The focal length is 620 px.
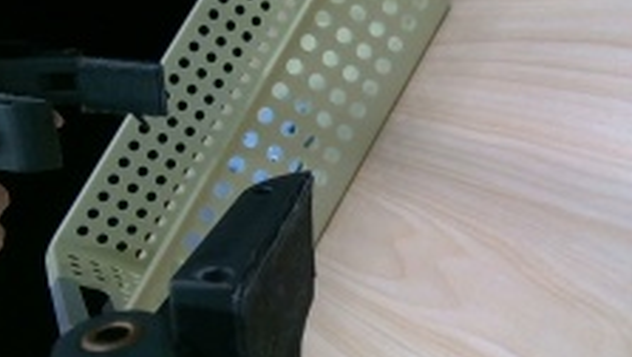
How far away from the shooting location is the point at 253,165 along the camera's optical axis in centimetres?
33.5

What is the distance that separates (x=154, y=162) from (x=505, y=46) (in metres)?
0.31

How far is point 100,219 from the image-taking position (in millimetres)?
506

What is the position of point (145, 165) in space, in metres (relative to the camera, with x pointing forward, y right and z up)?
(0.513, -0.130, 0.010)

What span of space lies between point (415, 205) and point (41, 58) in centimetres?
18.8

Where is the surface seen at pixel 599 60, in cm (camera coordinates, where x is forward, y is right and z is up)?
(25.6, 12.5, 5.2)

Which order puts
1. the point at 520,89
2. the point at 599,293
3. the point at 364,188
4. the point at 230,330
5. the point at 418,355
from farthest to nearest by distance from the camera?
the point at 364,188 → the point at 520,89 → the point at 418,355 → the point at 599,293 → the point at 230,330

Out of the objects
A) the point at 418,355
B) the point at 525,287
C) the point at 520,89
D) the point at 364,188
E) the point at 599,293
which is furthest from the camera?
the point at 364,188

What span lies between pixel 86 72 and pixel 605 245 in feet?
0.76

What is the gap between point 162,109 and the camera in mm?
291

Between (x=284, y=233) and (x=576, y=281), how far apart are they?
0.17 m

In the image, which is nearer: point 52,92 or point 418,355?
point 418,355

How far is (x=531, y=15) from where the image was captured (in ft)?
1.00

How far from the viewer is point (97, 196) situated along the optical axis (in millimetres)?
502

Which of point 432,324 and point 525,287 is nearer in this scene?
point 525,287

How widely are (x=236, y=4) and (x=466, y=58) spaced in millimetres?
240

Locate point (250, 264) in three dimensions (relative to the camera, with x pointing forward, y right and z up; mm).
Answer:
(75, -7, -10)

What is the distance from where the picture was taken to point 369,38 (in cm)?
34.9

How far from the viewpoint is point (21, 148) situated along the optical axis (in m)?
0.22

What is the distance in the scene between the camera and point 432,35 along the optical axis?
0.37m

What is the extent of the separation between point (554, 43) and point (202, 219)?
19.7cm

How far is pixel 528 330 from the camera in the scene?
22.5cm

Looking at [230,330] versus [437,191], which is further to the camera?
[437,191]
